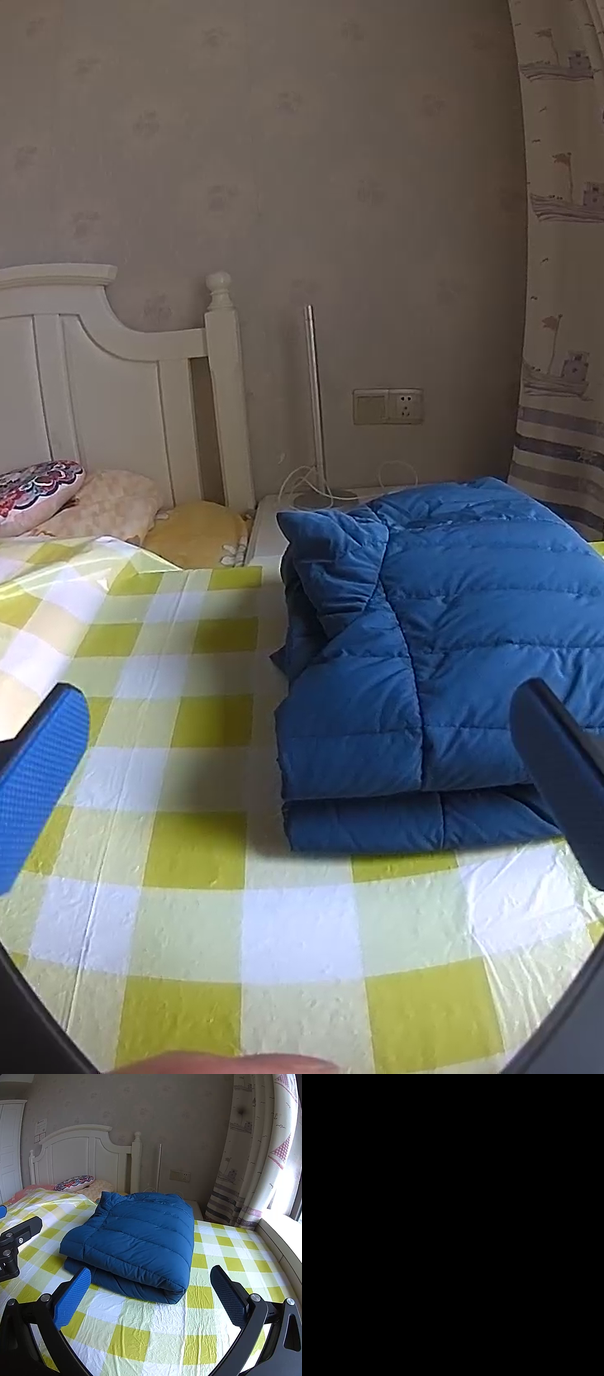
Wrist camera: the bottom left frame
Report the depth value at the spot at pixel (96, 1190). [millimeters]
About 1014 mm
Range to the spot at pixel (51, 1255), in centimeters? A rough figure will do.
About 30 cm
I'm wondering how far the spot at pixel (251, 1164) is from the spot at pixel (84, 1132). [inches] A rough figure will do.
About 53 in
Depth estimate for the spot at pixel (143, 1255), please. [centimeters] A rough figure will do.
About 21 cm
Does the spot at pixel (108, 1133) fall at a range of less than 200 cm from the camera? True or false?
True
